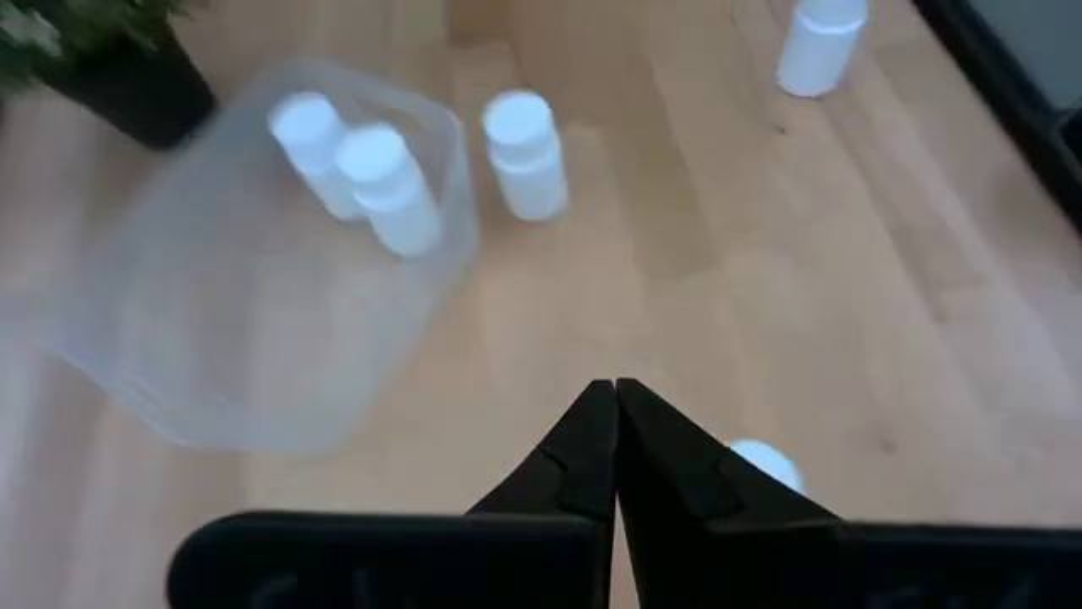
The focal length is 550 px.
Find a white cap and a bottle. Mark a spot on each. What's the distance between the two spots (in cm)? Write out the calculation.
White cap: pixel (306, 126), depth ≈ 29.7 cm
Bottle: pixel (519, 126), depth ≈ 28.5 cm
Difference in the image plane ≈ 11.7 cm
Depth difference = 29.7 − 28.5 = 1.2 cm
Total distance = √(difference in the image plane² + depth difference²) = √(11.7² + 1.2²) = 11.8 cm
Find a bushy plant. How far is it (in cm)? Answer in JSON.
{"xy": [54, 31], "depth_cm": 27.3}
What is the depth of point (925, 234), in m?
0.30
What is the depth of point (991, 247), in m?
0.30
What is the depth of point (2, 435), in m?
0.32
